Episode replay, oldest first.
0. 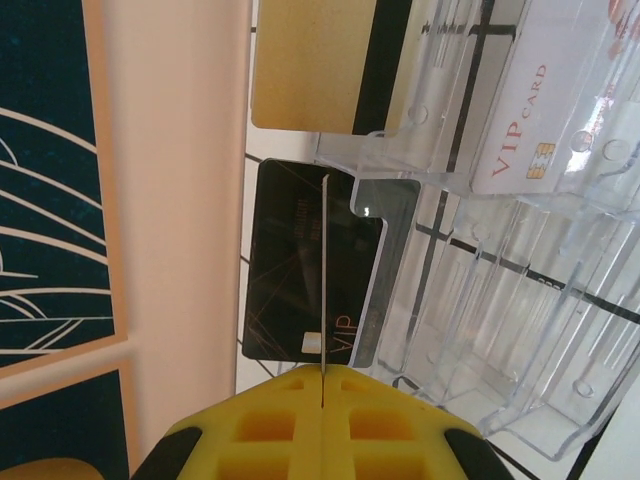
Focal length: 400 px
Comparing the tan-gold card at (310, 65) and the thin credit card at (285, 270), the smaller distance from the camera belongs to the tan-gold card.
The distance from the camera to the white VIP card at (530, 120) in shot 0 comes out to 4.4 inches.
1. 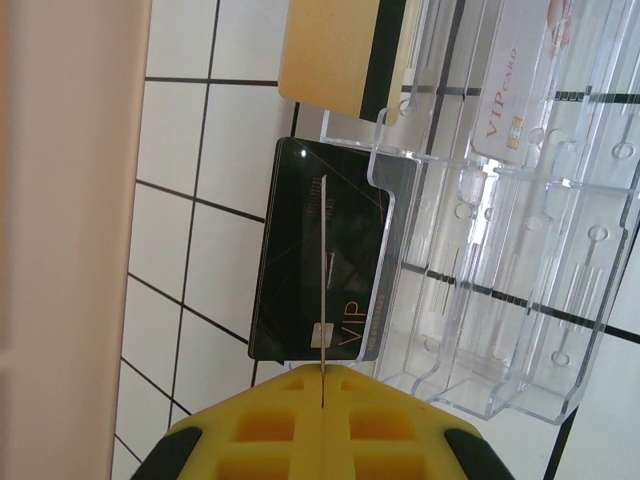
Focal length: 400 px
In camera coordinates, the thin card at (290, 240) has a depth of 5.7 inches.
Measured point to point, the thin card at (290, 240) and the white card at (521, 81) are 5.6 inches apart.
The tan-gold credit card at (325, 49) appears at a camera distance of 5.2 inches.
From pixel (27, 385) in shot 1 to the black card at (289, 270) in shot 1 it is 16.1 inches.
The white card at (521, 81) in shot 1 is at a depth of 7.5 inches.
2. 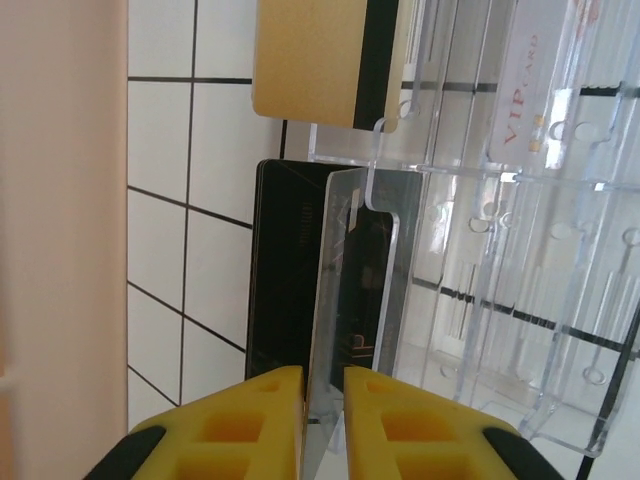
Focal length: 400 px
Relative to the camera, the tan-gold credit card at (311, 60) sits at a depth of 4.4 inches.
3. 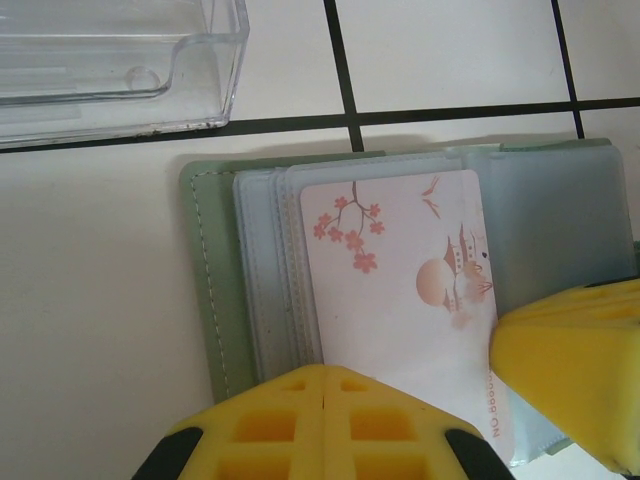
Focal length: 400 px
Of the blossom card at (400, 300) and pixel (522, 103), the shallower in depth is the blossom card at (400, 300).
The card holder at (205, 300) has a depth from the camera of 3.8 inches.
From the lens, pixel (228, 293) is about 3.8 inches away.
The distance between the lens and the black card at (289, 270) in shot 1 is 5.8 inches.
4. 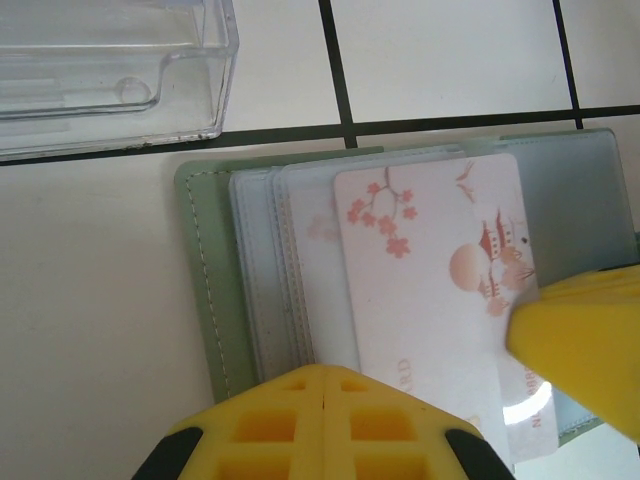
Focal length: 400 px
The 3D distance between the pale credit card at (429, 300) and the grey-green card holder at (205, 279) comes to 2.3 inches.
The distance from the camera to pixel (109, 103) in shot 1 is 15.3 inches.
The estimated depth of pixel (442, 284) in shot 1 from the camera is 8.7 inches.
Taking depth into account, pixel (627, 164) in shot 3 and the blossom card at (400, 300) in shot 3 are 5.1 inches apart.
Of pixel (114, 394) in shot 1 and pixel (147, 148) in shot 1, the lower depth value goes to pixel (147, 148) in shot 1.
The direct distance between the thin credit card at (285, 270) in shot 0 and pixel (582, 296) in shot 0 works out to 4.9 inches.
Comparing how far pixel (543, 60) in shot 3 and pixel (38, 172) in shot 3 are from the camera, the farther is pixel (543, 60) in shot 3.
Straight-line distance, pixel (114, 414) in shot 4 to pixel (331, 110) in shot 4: 3.7 inches.
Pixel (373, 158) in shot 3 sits 4.3 inches from the camera.
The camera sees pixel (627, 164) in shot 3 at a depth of 6.4 inches.
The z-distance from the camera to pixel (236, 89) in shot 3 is 4.1 inches.
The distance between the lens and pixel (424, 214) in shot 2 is 8.1 inches.
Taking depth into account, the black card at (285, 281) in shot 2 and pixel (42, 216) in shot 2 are 13.4 inches apart.
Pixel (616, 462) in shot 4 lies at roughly 5.7 inches from the camera.
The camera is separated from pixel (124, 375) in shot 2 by 17.5 inches.
